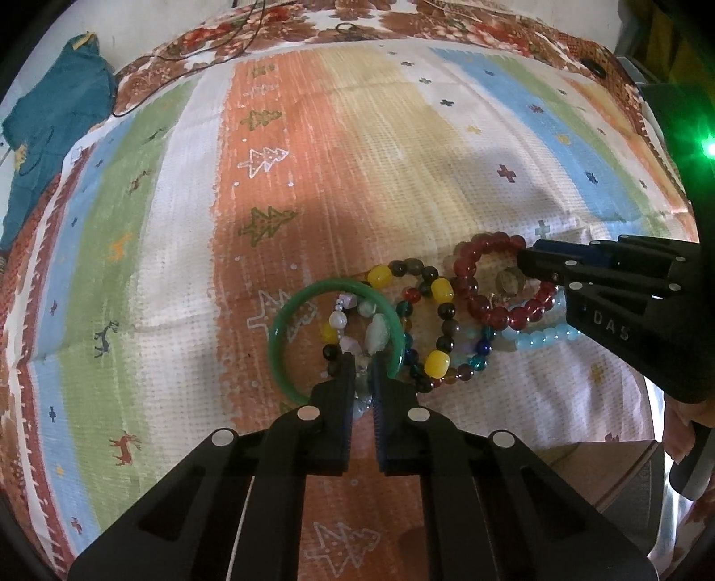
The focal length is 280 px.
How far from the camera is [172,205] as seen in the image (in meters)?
0.177

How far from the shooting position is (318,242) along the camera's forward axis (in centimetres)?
16.7

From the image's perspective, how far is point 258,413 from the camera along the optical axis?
13.0cm

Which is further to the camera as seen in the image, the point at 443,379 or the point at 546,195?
the point at 546,195

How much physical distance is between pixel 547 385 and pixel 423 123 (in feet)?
0.765

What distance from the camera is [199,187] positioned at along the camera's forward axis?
0.602 ft

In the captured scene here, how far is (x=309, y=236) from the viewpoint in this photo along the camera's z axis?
0.169 meters

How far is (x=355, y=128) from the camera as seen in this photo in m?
0.208

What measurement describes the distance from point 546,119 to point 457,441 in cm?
38.4

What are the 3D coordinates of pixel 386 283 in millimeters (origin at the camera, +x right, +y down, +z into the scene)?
(14, -7, 157)

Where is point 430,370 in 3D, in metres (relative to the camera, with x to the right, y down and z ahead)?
(0.034, 0.038, 0.132)

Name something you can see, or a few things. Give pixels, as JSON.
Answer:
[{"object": "tin", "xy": [626, 483]}]

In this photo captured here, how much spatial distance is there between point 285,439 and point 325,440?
1.2 centimetres

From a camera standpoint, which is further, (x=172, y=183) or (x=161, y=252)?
(x=172, y=183)

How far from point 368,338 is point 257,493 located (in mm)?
99

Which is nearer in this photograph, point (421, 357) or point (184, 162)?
point (421, 357)

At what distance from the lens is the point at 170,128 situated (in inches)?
8.62

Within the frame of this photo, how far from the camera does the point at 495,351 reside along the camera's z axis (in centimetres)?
14.4
